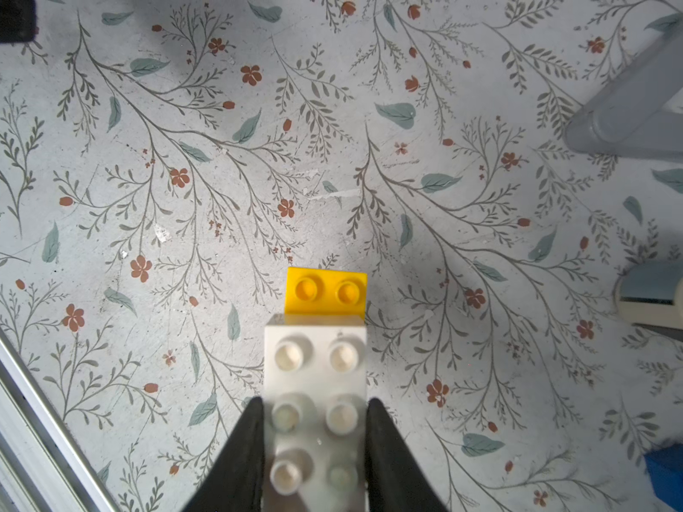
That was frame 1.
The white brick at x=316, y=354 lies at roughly 8.3 cm from the camera.
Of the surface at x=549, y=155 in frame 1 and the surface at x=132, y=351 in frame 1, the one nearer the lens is the surface at x=132, y=351 in frame 1.
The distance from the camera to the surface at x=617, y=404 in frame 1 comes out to 24.8 cm.
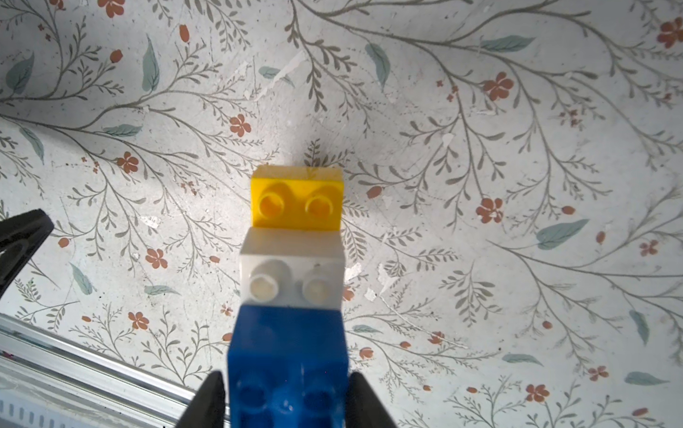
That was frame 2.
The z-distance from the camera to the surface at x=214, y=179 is 22.0 cm.
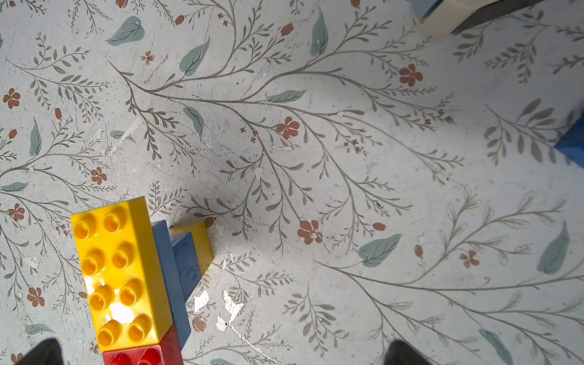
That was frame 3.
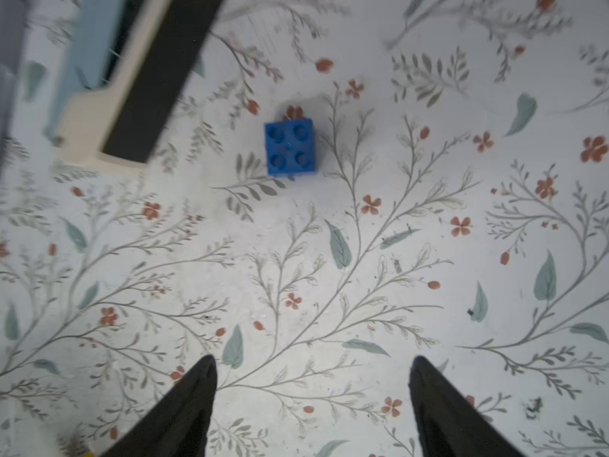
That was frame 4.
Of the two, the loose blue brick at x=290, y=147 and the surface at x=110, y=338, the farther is the surface at x=110, y=338.
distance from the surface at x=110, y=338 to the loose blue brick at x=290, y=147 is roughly 20.8 cm
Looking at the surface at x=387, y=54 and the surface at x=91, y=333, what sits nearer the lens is the surface at x=387, y=54.
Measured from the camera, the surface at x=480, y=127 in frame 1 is 24.0 cm away.
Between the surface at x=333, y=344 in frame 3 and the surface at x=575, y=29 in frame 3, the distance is 25.8 cm.
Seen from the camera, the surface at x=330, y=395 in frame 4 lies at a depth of 19.7 cm.
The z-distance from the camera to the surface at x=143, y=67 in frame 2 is 19.0 cm.
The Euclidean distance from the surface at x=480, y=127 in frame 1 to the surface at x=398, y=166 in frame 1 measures 7.3 cm.
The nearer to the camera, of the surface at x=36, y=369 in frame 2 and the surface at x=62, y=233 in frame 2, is the surface at x=62, y=233 in frame 2.
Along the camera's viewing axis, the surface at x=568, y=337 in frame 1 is 24.5 cm out.
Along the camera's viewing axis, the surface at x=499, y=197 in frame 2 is 23.9 cm out.
